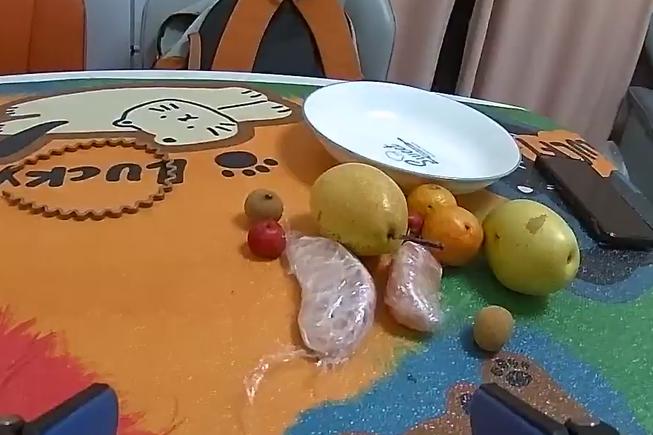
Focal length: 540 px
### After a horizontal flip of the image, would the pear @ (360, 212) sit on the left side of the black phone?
No

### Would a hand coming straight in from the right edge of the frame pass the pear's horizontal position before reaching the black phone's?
No

